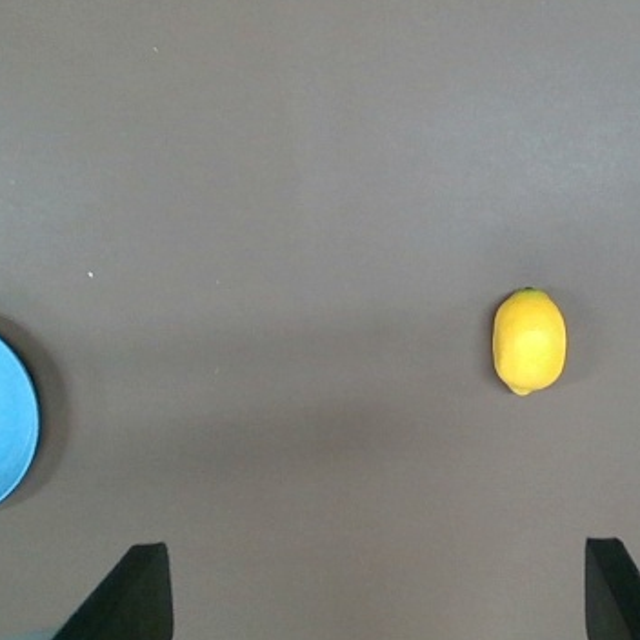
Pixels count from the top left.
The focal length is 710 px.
Q: teleop check: sideways distance from claw to the lemon @ <531, 322>?
A: Right 102 mm
Q: Estimate how far from the lens the lemon @ <531, 322> is.
A: 577 mm
